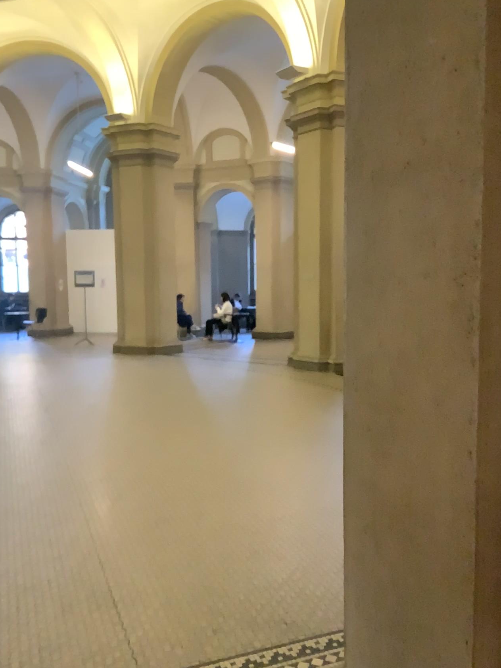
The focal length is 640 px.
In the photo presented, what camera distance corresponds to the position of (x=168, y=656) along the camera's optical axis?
102 inches

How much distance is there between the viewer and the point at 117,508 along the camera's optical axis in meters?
4.25

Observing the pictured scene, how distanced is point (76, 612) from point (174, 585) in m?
0.48

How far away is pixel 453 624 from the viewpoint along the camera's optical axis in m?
1.32

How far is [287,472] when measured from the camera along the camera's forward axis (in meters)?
4.98

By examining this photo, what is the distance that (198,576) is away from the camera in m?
3.27

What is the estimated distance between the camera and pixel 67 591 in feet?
10.3

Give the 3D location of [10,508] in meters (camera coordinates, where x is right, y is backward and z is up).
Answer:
(-1.59, -4.26, -1.15)

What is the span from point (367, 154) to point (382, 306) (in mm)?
385

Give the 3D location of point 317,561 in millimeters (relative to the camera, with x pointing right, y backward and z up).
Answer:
(358, -3427, -1221)

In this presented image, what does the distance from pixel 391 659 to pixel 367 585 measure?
0.58ft

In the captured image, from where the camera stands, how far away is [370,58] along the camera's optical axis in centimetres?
156

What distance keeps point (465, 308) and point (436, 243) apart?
0.16 metres

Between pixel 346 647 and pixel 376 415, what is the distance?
0.69 m

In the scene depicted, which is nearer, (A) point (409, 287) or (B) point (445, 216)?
(B) point (445, 216)

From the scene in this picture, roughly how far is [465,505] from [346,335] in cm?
57

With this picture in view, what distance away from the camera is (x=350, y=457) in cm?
170

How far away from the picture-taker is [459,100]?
1.25m

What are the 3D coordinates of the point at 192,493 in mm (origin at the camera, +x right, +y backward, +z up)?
(-412, -4527, -1125)
